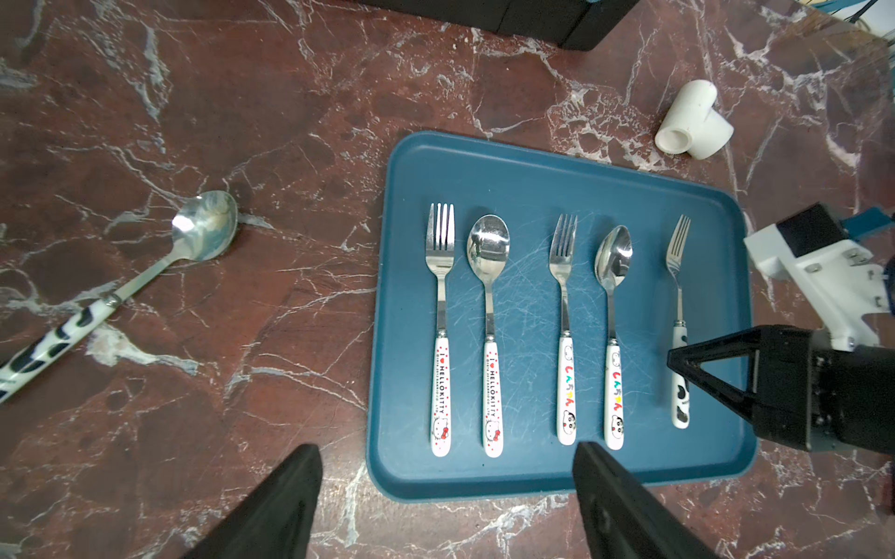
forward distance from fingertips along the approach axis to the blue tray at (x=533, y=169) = 23.8 centimeters
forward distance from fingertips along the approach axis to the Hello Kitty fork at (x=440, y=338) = 13.4 centimeters
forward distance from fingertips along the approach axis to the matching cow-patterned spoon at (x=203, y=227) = 13.0 centimeters
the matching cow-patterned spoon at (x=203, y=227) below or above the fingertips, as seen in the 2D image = Above
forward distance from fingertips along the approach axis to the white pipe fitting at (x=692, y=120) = 27.6 centimeters
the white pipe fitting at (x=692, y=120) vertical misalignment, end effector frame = Up by 7.9 centimeters
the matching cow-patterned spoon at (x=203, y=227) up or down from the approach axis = Up
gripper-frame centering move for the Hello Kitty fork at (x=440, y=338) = Left by 0.5 centimeters; down by 6.0 centimeters
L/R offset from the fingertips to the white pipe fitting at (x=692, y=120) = Right by 24.0 centimeters
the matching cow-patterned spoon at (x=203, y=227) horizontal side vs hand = Left
